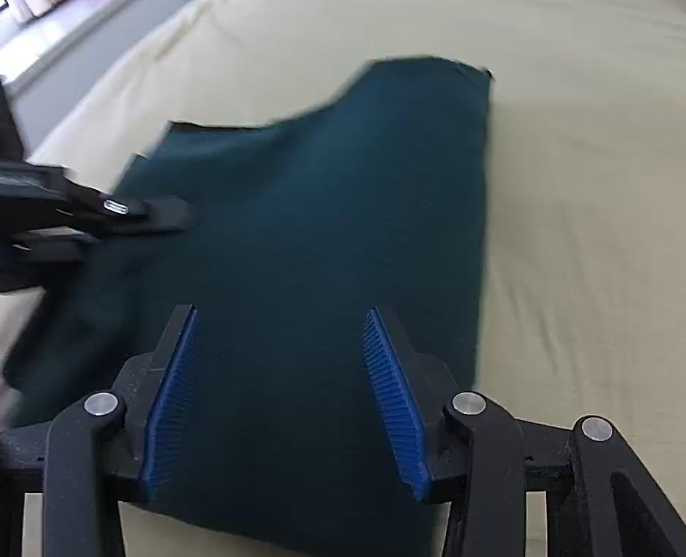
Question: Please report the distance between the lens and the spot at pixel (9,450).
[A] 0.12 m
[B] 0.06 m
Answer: B

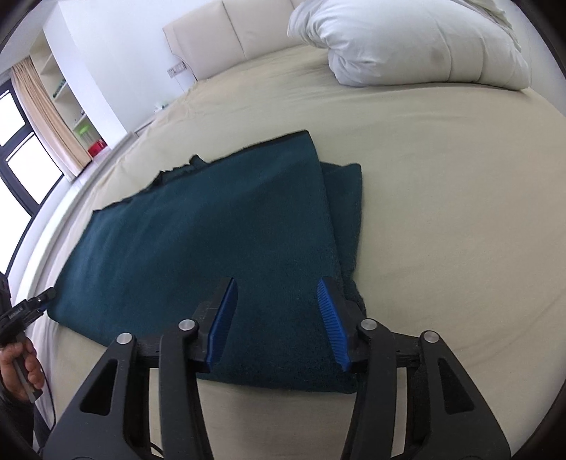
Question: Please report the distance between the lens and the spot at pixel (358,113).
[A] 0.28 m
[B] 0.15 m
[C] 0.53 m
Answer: A

